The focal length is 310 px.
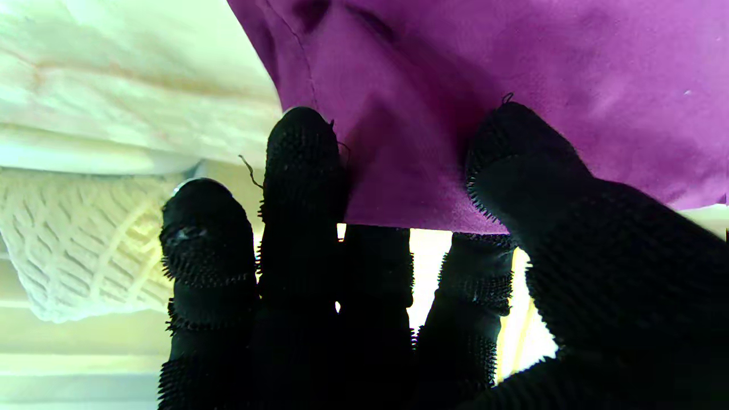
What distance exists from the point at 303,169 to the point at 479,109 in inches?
2.52

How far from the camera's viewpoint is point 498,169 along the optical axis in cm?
7.7

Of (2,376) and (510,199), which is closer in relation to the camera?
(510,199)

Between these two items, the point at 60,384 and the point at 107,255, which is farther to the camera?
the point at 107,255

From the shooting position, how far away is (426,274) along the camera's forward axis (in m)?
0.456

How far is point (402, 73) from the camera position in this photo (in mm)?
94

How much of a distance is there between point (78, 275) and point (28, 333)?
6.2cm

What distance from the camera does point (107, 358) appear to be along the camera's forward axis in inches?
11.62

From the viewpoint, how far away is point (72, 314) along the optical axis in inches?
11.72

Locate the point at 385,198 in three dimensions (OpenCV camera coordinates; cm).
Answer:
(0.9, -0.4, 10.6)

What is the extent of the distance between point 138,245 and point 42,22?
0.275 meters

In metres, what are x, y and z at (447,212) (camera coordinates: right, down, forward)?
(0.030, 0.001, 0.108)

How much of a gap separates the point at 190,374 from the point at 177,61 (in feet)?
0.477

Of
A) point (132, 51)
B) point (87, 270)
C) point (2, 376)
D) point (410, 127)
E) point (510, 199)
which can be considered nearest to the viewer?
point (510, 199)

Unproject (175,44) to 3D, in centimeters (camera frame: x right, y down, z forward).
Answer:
(-8.4, -7.5, 14.1)

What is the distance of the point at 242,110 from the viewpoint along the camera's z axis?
0.208 m

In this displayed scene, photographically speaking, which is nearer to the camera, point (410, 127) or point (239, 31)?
point (410, 127)

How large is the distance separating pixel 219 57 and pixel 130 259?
0.305 meters

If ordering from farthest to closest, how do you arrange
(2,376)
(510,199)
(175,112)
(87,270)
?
(87,270) > (2,376) > (175,112) > (510,199)

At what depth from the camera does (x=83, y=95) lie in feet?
0.720

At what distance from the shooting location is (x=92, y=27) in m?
0.137

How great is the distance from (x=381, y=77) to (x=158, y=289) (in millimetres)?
365

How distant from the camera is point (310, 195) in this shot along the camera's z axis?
87 millimetres
